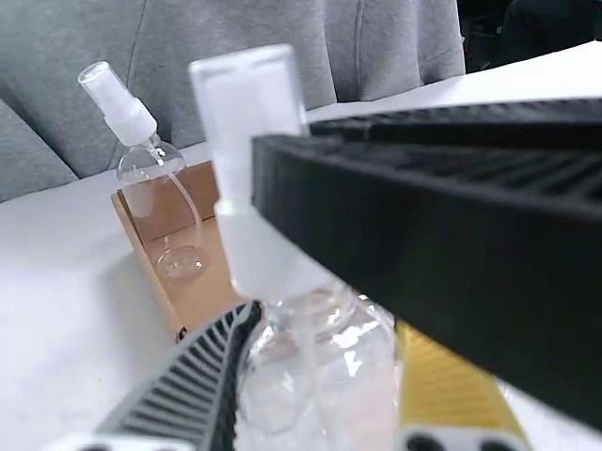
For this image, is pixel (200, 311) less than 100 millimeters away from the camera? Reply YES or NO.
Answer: NO
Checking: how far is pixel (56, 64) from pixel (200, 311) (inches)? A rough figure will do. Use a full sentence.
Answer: The estimated distance from pixel (200, 311) to pixel (56, 64) is 11 inches.
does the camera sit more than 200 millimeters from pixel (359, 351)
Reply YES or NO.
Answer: NO
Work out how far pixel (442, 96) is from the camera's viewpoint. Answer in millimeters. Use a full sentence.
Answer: Pixel (442, 96) is at a depth of 571 millimeters.
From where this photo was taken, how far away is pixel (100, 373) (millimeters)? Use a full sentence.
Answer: In camera coordinates, pixel (100, 373) has a depth of 280 millimeters.
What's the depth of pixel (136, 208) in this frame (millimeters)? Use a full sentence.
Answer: Pixel (136, 208) appears at a camera distance of 301 millimeters.
